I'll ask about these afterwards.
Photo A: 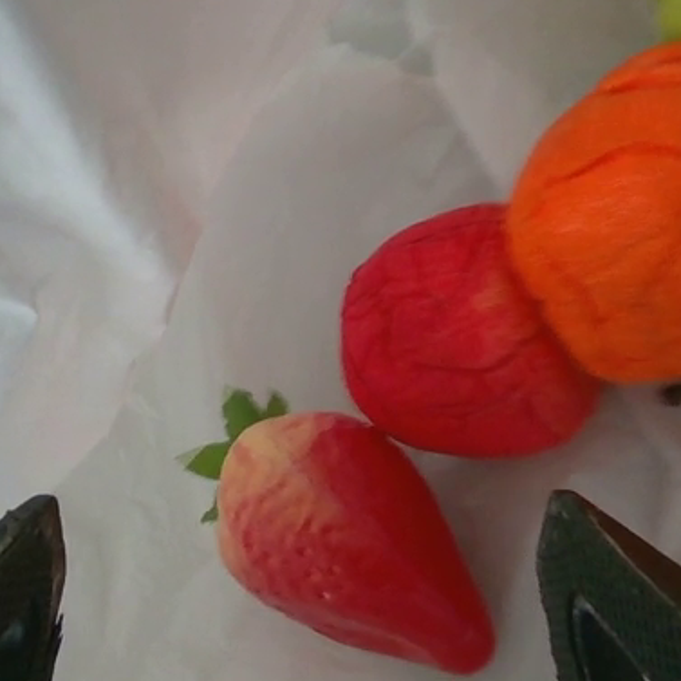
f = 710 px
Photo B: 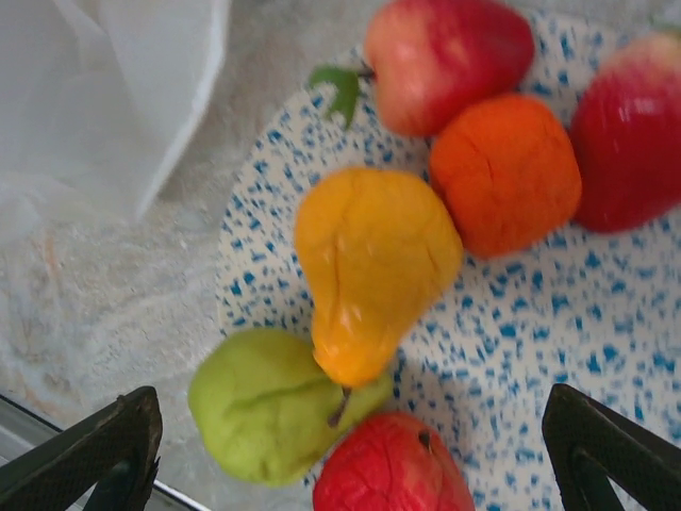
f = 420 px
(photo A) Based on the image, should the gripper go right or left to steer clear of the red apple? left
